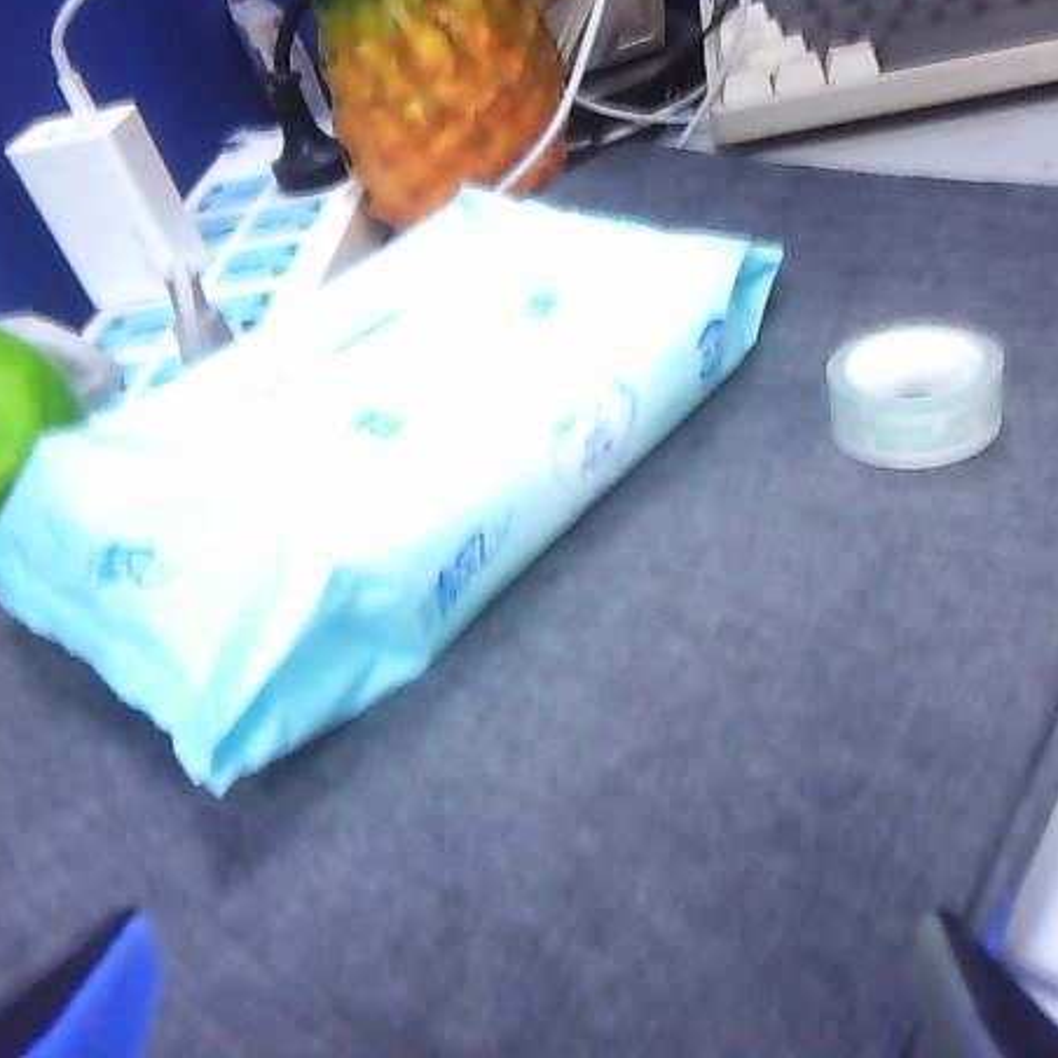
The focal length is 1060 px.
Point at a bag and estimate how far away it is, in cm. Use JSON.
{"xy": [256, 541], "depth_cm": 23.8}
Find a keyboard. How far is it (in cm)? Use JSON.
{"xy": [864, 26], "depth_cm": 49.9}
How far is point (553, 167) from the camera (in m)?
0.466
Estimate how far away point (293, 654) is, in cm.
22.4
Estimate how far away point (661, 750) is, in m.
0.229
